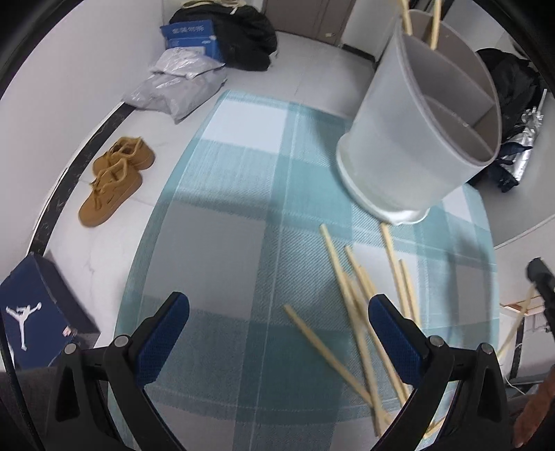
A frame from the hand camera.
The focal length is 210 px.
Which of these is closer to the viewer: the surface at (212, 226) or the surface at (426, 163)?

The surface at (426, 163).

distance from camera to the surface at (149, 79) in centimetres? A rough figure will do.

66 cm.

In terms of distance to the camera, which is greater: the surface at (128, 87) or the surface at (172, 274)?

The surface at (128, 87).

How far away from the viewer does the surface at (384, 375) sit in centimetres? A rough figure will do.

13 cm.

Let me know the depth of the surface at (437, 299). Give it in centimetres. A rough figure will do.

16 cm.

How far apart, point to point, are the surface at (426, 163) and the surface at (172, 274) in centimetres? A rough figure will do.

18 cm.

